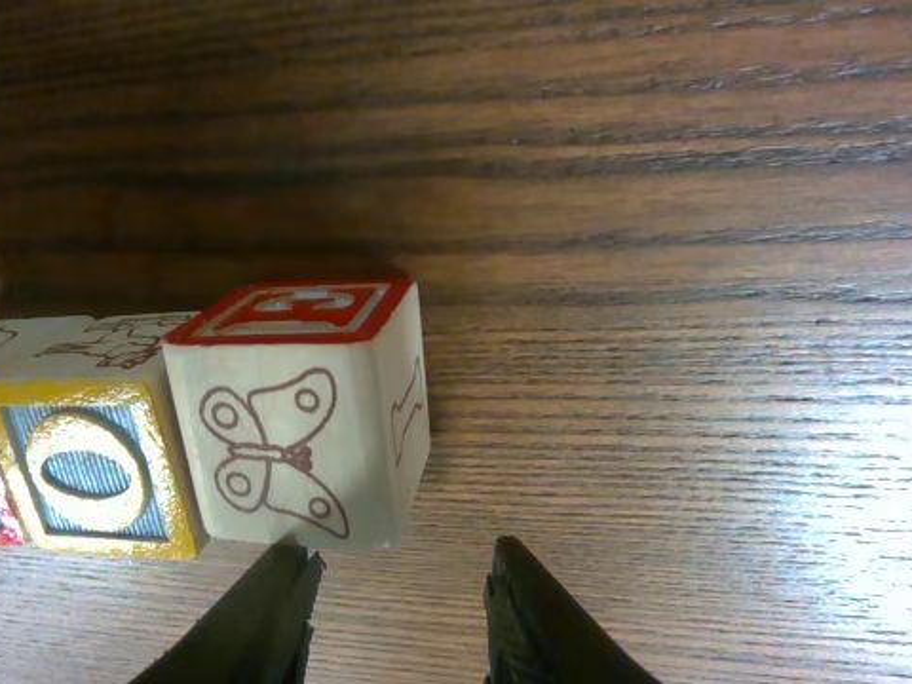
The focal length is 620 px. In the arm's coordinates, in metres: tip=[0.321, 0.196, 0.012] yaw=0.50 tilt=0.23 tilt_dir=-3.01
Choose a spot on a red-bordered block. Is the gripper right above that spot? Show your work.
Red-bordered block: at (318, 312)
Spot straight below the gripper: (420, 489)
Error right in the picture ≈ -0.011 m
Error up in the picture ≈ 0.040 m
Picture right, in the arm's axes = (cos(yaw), sin(yaw)) = (cos(0.50), sin(0.50)) = (0.878, 0.479)
Picture up, in the arm's axes = (-sin(yaw), cos(yaw)) = (-0.479, 0.878)
Move = error right * picture right + error up * picture up = -0.011 * (0.878, 0.479) + 0.040 * (-0.479, 0.878) = (-0.029, 0.030) m
New position = tip + move = (0.321, 0.196) + (-0.029, 0.030) = (0.292, 0.226) m
Length of the move = sqrt((-0.029)^2 + 0.030^2) = 0.042 m
Lined up (within 0.02 m)? 0.042 >= 0.02, so no
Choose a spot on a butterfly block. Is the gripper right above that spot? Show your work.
Butterfly block: at (297, 379)
Spot straight below the gripper: (420, 489)
Error right in the picture ≈ -0.010 m
Error up in the picture ≈ 0.035 m
Picture right, in the arm's axes = (cos(yaw), sin(yaw)) = (cos(0.50), sin(0.50)) = (0.878, 0.479)
Picture up, in the arm's axes = (-sin(yaw), cos(yaw)) = (-0.479, 0.878)
Move = error right * picture right + error up * picture up = -0.010 * (0.878, 0.479) + 0.035 * (-0.479, 0.878) = (-0.026, 0.026) m
New position = tip + move = (0.321, 0.196) + (-0.026, 0.026) = (0.295, 0.222) m
Length of the move = sqrt((-0.026)^2 + 0.026^2) = 0.037 m
Lined up (within 0.02 m)? 0.037 >= 0.02, so no
